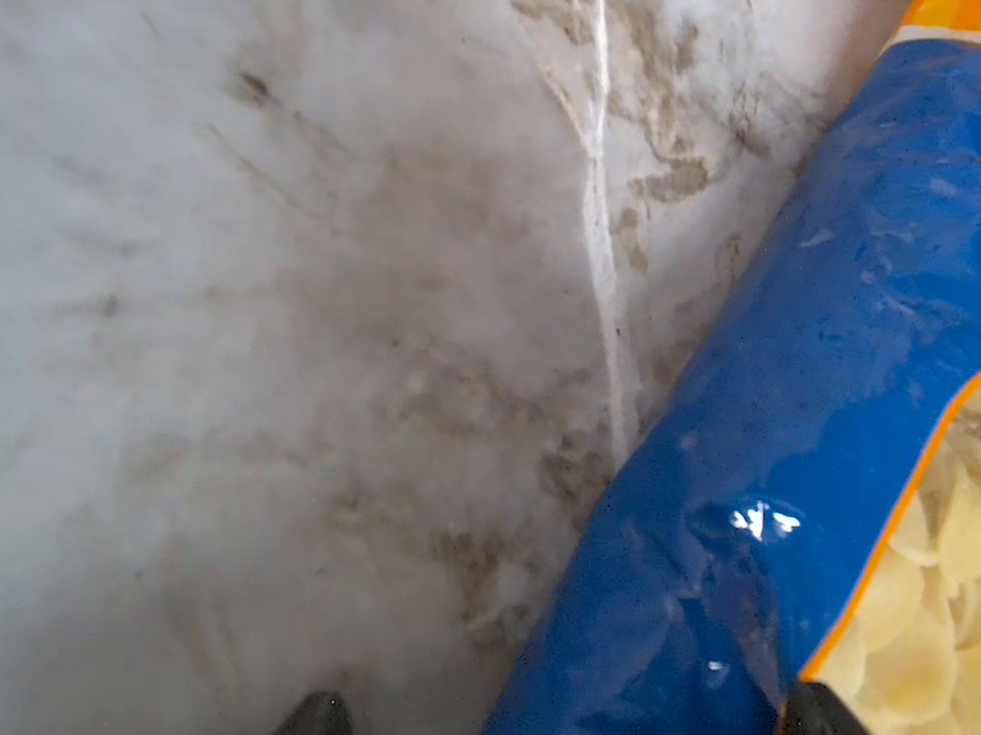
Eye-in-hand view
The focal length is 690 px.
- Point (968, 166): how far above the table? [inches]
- 1.5 inches
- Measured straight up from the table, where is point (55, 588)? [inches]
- 0.0 inches
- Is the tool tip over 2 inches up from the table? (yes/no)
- no
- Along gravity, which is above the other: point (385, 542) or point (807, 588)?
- point (807, 588)
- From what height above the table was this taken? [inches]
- 3.9 inches
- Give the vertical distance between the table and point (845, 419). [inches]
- 1.5 inches
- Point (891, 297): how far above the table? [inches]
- 1.4 inches
